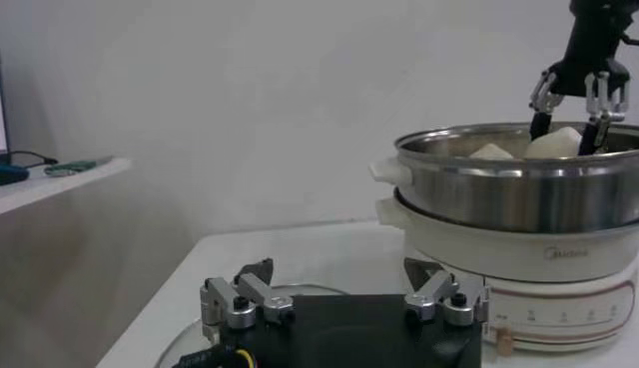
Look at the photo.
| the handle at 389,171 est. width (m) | 0.053 |
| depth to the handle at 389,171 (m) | 0.412 |
